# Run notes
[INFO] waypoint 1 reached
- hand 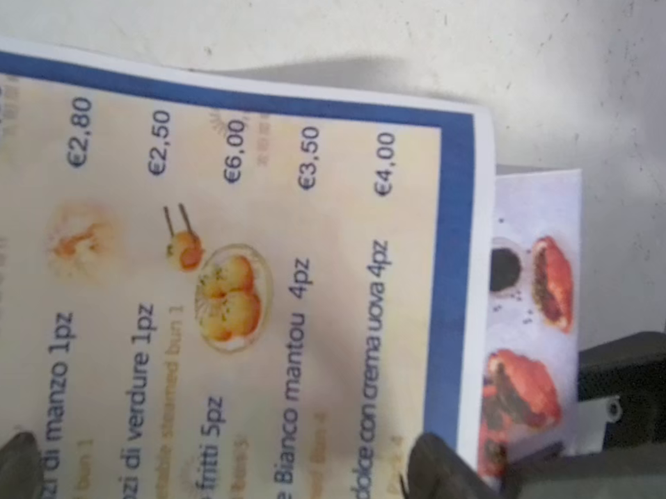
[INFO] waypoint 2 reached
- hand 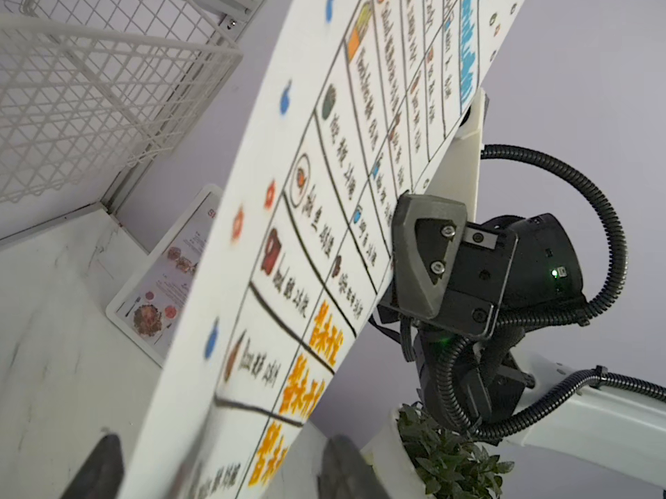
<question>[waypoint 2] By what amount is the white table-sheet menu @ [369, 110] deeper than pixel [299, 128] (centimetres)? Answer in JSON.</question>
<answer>{"value_cm": 4.3}</answer>
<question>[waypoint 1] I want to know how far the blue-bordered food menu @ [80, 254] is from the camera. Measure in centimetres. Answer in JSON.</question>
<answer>{"value_cm": 9.0}</answer>
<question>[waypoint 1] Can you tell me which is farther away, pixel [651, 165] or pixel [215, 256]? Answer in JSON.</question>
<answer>{"value": "pixel [651, 165]"}</answer>
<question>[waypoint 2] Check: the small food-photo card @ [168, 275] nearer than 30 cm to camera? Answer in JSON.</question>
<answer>{"value": false}</answer>
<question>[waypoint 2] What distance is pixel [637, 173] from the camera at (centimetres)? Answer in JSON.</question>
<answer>{"value_cm": 70.9}</answer>
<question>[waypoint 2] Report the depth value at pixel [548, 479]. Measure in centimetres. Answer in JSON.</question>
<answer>{"value_cm": 85.7}</answer>
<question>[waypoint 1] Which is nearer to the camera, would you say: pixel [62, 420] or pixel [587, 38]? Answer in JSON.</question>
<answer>{"value": "pixel [62, 420]"}</answer>
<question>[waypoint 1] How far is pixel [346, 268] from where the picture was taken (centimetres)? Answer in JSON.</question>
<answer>{"value_cm": 11.1}</answer>
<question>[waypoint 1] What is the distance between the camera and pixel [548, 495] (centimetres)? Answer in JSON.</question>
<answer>{"value_cm": 11.9}</answer>
